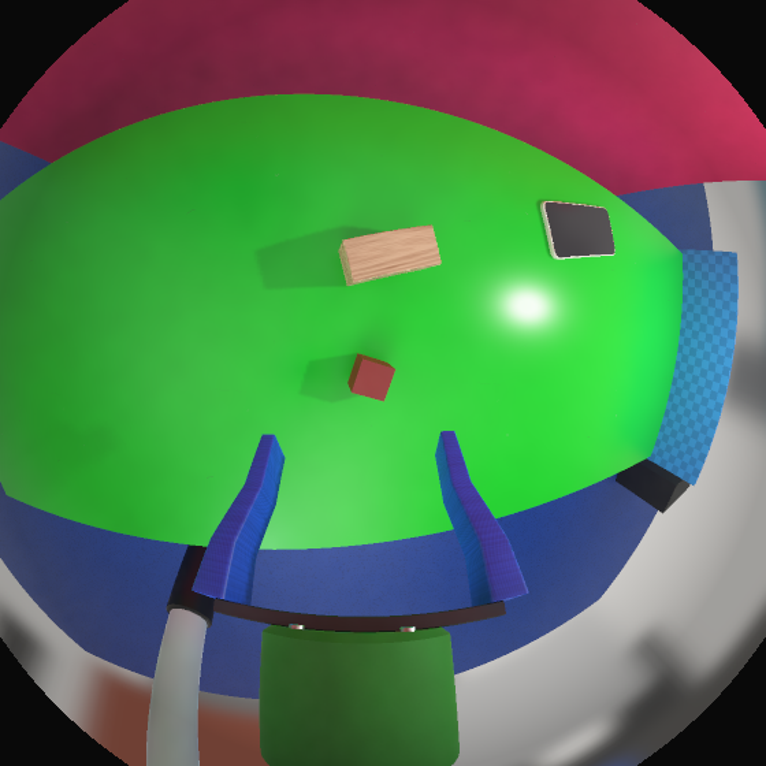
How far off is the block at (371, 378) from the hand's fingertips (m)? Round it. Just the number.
0.12
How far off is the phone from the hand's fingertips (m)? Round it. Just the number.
0.39
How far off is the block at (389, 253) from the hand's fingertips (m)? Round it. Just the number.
0.15
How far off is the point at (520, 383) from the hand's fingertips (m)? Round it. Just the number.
0.26
